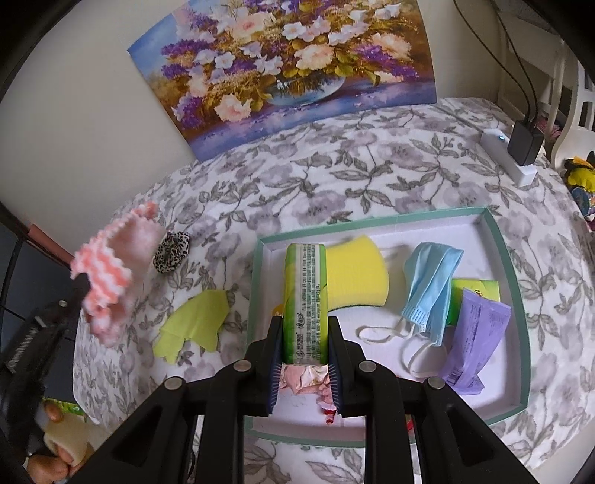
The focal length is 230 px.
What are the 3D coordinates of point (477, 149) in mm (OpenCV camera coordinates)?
(298, -191, 266)

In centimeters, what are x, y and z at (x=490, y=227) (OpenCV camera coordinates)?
(22.2, -4.1, 19.8)

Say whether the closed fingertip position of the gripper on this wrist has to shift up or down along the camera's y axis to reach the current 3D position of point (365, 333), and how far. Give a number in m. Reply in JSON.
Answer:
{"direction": "down", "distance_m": 0.035}

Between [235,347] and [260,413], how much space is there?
0.712 feet

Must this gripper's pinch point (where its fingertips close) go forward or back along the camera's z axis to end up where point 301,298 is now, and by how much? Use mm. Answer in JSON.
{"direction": "back", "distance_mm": 22}

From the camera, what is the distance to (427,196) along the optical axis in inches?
10.44

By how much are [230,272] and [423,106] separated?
504mm

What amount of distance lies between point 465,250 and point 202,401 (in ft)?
0.91

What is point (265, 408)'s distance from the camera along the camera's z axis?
0.202ft

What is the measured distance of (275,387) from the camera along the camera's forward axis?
0.245 feet

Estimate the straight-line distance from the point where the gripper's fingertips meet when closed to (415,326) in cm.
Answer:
13.6

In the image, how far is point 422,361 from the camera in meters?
0.19

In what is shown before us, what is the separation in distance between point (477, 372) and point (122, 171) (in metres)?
0.93

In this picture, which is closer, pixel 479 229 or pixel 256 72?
pixel 479 229

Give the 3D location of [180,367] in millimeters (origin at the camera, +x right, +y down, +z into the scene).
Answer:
(-175, 152, 271)

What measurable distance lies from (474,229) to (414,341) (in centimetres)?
15.8

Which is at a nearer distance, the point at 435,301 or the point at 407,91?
the point at 435,301

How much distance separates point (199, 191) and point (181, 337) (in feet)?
1.02

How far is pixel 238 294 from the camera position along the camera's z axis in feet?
0.96

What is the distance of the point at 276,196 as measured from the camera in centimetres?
35.0

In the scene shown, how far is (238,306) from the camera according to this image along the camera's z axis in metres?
0.28

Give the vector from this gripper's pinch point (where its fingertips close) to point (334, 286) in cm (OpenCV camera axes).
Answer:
(3.0, -1.4, 8.0)

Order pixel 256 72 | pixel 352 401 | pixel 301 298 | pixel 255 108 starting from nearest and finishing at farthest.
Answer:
pixel 352 401
pixel 301 298
pixel 256 72
pixel 255 108

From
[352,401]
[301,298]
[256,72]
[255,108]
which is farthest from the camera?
[255,108]

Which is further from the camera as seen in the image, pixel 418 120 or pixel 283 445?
pixel 418 120

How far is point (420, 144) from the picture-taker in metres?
0.31

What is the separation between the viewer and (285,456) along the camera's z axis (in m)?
0.18
